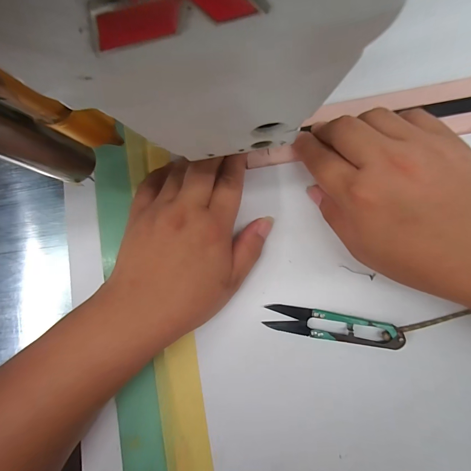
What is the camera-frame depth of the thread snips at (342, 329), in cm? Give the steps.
Edge pixels: (264, 307), (403, 335)
True span across the view ≈ 11.4 cm
Span in pixels = √((403 - 264)² + (335 - 307)²) = 142 px
Focal length ≈ 300 px
Depth = focal length × true span / span in pixels = 300 × 11.4 / 142 = 24.1 cm
